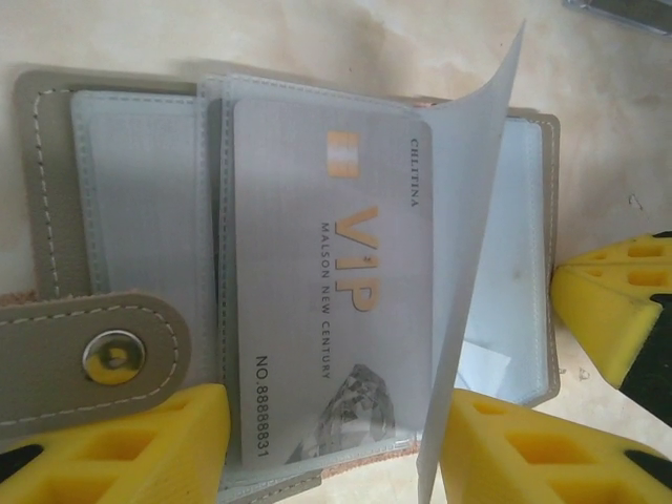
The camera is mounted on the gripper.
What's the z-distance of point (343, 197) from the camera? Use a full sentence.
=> Judging by eye, point (343, 197) is 97 millimeters from the camera.
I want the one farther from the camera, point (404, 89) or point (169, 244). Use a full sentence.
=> Comparing point (404, 89) with point (169, 244), the object at greater depth is point (404, 89).
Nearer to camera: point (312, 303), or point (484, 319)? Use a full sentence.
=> Measured from the camera, the closer of point (312, 303) and point (484, 319) is point (312, 303).
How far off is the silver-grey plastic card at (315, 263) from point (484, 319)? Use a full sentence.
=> A straight line from point (484, 319) to the silver-grey plastic card at (315, 263) would be 65 millimeters long.
